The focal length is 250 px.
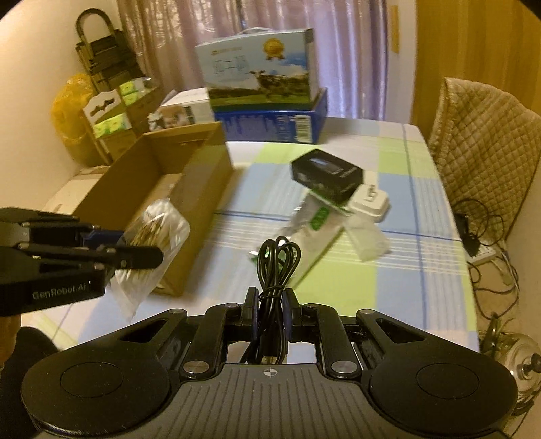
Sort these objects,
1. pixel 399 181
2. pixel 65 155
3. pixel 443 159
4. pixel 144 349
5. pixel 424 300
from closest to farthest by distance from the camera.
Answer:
pixel 144 349
pixel 424 300
pixel 399 181
pixel 443 159
pixel 65 155

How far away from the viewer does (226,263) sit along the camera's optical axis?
0.401 m

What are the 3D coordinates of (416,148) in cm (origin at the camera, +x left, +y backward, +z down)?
(-38.0, -55.1, -22.3)

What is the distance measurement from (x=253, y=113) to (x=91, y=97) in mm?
1378

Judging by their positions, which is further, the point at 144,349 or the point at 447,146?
the point at 447,146

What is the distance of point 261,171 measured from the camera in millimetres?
557

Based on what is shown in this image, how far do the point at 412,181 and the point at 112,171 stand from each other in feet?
2.063

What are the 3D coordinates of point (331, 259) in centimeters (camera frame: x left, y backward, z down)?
(-9.5, -37.6, 3.9)

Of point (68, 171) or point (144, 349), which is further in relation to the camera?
point (68, 171)

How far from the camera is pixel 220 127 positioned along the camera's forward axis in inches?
18.77

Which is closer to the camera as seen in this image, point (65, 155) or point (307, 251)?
point (307, 251)

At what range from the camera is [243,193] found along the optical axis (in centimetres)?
51.2

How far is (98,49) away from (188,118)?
157.3cm

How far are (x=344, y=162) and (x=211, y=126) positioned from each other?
280mm

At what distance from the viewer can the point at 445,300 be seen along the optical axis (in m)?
0.293

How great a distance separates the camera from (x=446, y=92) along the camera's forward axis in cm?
49.2

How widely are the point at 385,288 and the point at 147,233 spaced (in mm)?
308

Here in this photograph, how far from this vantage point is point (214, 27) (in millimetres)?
1209

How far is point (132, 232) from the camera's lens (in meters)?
0.184

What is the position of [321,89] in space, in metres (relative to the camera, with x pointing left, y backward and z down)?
(-0.153, -0.643, -0.421)

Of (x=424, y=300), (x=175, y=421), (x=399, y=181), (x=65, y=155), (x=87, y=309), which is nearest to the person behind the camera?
(x=175, y=421)

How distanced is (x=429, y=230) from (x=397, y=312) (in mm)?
174

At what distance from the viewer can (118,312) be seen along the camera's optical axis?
13.91 inches
